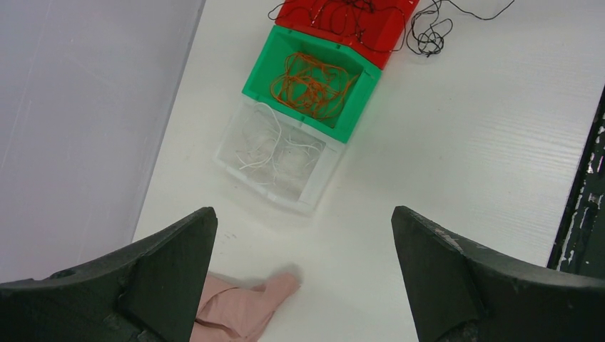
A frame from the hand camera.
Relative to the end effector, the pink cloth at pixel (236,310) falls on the left.
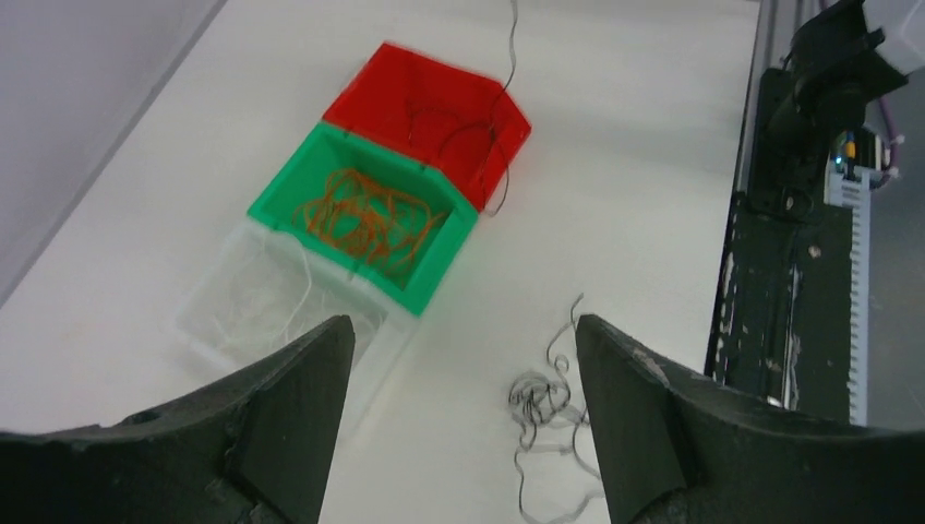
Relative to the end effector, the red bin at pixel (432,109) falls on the left.
